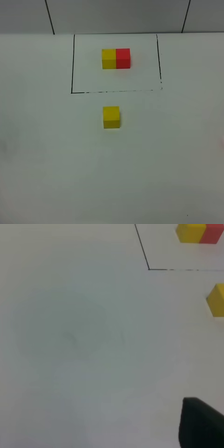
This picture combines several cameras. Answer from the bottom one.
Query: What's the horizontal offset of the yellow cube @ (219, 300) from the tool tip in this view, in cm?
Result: In the left-right direction, the yellow cube @ (219, 300) is displaced from the claw by 18.7 centimetres to the right.
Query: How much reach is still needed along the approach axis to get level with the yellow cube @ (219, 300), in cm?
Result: Along where the gripper points, the separation between its tips and the yellow cube @ (219, 300) is 21.1 centimetres.
